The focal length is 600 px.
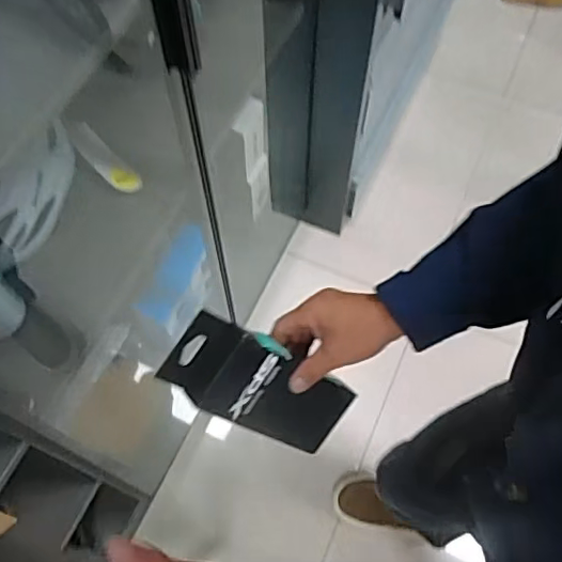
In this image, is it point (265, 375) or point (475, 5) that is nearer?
point (265, 375)

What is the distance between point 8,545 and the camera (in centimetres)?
87.8

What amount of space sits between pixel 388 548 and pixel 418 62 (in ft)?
4.652

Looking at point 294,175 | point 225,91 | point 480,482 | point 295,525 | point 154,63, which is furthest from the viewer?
point 294,175

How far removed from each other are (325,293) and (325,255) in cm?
93.8

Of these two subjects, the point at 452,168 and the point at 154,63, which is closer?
the point at 154,63

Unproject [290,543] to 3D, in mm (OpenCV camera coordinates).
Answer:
(19, 554, 1278)

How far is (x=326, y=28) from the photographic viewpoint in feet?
3.452

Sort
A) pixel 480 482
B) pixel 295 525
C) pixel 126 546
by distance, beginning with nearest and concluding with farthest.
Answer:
pixel 126 546 → pixel 480 482 → pixel 295 525

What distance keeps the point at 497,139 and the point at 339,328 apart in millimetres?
1312

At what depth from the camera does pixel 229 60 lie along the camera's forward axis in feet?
3.716

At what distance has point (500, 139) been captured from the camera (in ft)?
5.577

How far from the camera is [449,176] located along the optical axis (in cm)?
167.9

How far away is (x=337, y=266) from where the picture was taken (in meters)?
1.550

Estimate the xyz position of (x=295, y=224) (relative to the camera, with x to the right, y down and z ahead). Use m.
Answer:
(0.039, -0.150, 1.605)

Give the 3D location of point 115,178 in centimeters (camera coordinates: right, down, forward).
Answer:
(-22.6, -14.0, 81.9)

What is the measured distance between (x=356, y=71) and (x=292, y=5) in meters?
0.217

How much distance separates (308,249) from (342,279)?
0.401 feet

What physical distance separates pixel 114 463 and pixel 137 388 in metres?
0.164

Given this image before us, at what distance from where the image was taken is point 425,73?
1810 mm

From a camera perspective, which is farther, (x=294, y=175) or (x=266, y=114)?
(x=294, y=175)

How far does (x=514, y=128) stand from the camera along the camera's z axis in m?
1.706

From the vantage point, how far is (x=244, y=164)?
1343mm
